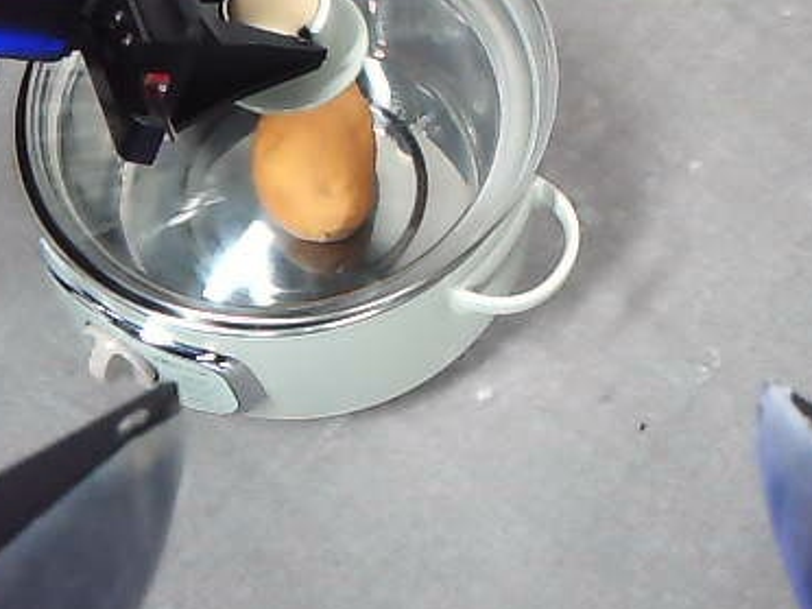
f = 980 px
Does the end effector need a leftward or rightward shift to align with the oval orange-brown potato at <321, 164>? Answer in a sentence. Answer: To grasp the oval orange-brown potato at <321, 164>, the jaws have to slide left.
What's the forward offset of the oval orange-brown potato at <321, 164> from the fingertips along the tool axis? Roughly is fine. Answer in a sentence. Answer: Counting only the direction the gripper points, the oval orange-brown potato at <321, 164> is ahead of the jaw tips by 13 in.
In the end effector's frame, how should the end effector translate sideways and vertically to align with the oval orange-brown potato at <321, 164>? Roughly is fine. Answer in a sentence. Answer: To center the oval orange-brown potato at <321, 164> on the tool axis, the gripper moves 3 in to the left and 3 in down.
